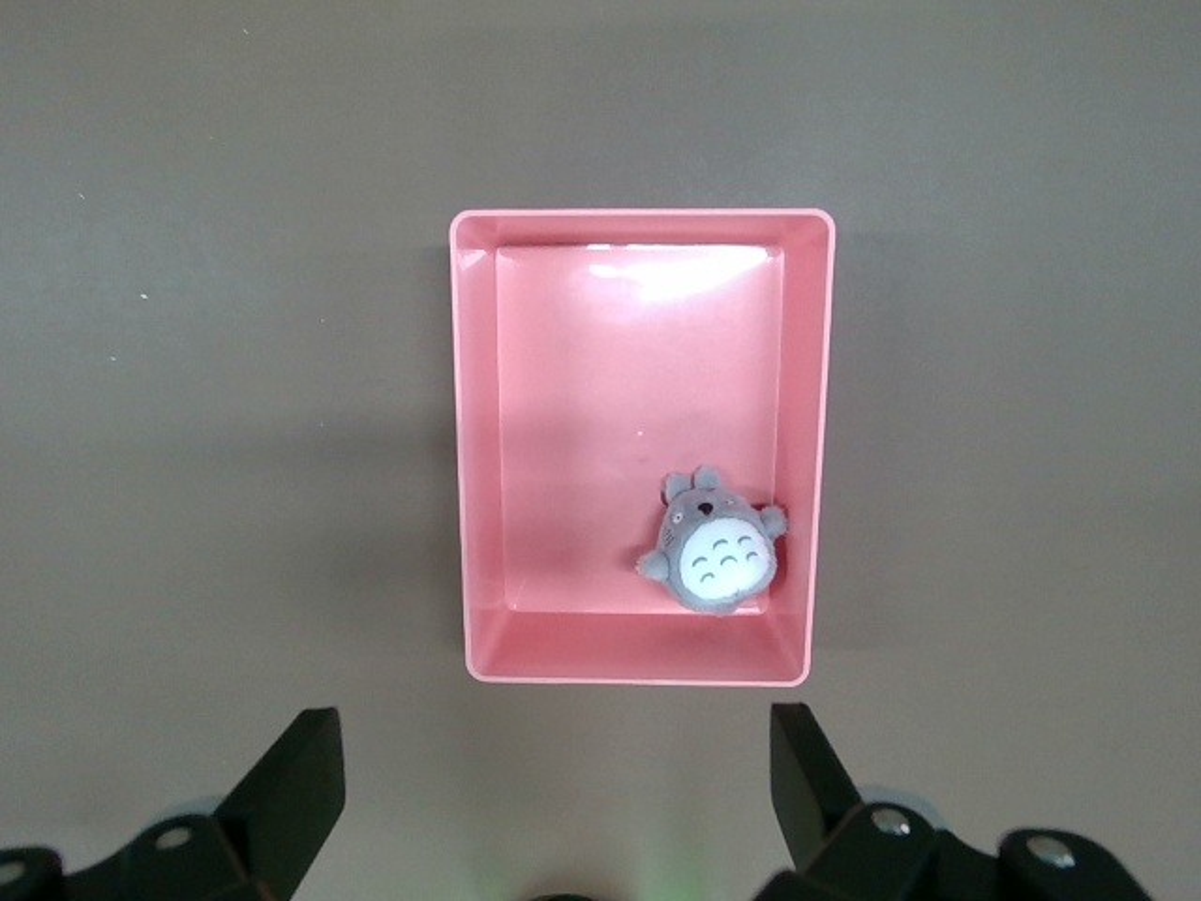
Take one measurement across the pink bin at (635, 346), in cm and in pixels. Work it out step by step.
Physical size ≈ 31.9 cm
Opposite edges: (642, 211), (642, 682)
Size in the image = 682 − 211 = 471 px
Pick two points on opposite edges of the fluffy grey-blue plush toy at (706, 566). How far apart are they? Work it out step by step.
Physical size ≈ 9.0 cm
Opposite edges: (693, 608), (731, 492)
Size in the image = √((731 − 693)² + (608 − 492)²) = 122 px
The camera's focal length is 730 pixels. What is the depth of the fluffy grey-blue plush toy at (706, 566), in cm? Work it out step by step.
Distance = focal length × physical size / size in the image = 730 × 9.0 / 122 = 53.9 cm
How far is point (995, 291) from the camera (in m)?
0.542
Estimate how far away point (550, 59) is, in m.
0.523
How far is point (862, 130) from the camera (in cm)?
52.4
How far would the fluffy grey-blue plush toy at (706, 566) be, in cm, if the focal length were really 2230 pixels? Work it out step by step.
Distance = focal length × physical size / size in the image = 2230 × 9.0 / 122 = 164.5 cm
